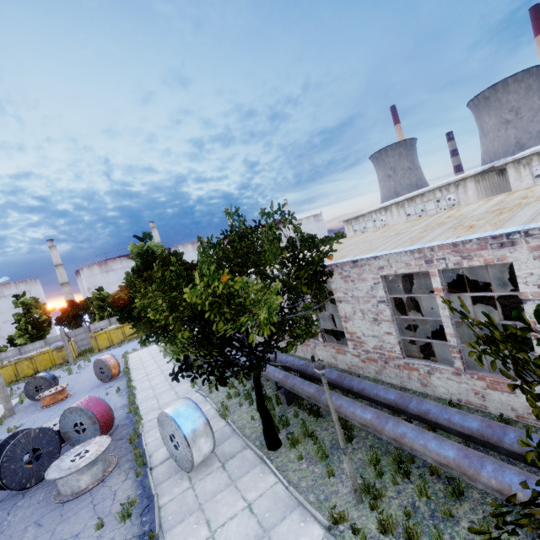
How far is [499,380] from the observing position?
7254mm

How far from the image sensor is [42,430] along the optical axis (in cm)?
1120

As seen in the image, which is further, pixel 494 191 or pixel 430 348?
pixel 494 191

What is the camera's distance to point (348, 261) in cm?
1060

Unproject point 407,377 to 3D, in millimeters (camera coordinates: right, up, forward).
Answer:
(4962, -3869, 9711)

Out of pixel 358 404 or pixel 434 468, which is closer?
pixel 434 468

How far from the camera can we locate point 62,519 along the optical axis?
27.6ft

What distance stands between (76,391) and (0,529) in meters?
15.0

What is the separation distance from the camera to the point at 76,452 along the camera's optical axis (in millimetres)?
10422

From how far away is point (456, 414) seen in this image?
20.5ft

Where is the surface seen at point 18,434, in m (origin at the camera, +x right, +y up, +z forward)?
(-10.35, -6.77, 11.13)

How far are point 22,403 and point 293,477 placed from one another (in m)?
27.1

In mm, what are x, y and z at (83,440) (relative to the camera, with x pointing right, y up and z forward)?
(-8376, -7693, 12156)

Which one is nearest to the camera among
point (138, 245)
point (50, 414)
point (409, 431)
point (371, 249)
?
point (409, 431)

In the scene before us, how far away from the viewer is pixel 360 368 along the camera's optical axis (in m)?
11.6

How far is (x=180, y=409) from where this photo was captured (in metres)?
8.93

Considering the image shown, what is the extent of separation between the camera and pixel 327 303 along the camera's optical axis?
17312 mm

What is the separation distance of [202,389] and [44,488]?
6.99m

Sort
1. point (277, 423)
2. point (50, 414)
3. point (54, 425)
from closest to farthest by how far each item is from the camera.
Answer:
point (277, 423)
point (54, 425)
point (50, 414)

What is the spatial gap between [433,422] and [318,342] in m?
7.34

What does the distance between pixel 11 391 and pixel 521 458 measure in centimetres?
4063

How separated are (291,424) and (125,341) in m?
36.3

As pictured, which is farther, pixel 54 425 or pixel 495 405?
pixel 54 425
